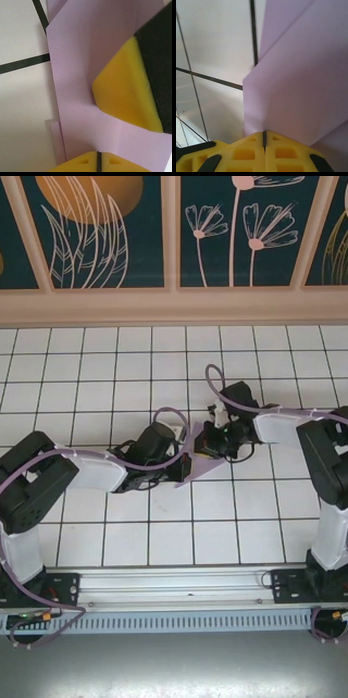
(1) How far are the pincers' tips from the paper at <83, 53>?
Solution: Around 5.9 cm to the paper at <83, 53>.
